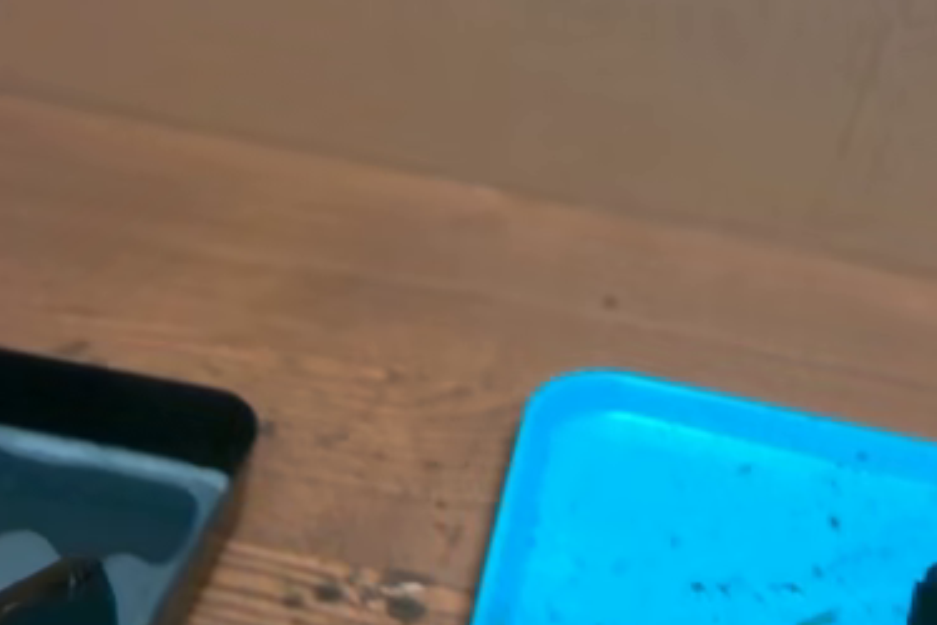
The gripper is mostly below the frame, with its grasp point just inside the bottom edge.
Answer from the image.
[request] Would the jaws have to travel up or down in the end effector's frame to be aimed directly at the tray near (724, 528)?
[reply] Down.
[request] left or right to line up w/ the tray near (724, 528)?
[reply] right
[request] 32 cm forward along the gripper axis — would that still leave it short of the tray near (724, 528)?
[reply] No.
